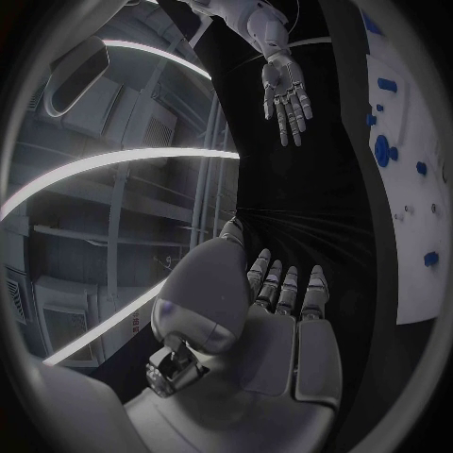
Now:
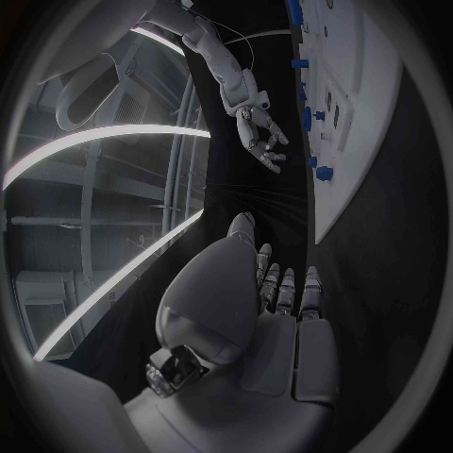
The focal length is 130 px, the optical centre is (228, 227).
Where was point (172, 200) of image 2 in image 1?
[200, 222]
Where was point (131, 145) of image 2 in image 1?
[159, 168]
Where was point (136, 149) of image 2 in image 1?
[164, 171]
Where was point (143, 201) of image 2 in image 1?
[172, 223]
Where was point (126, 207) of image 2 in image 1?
[154, 228]
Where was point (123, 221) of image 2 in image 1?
[150, 241]
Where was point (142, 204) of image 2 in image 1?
[171, 225]
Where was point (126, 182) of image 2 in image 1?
[155, 204]
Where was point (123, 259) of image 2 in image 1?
[149, 277]
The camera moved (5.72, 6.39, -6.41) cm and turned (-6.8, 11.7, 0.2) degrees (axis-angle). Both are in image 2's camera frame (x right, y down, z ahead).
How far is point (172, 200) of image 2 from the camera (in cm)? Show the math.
In image 1: (200, 222)
Lens distortion: small
Without the rotation = (200, 222) rotated by (6.8, -11.7, -0.2) degrees = (170, 206)
Disparity in y = 206 - 200 = 6 px, too small to triangulate
Depth: about 241.2 cm
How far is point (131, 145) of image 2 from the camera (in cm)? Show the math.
In image 1: (159, 168)
Lens distortion: too large to triangulate
Depth: about 170.8 cm
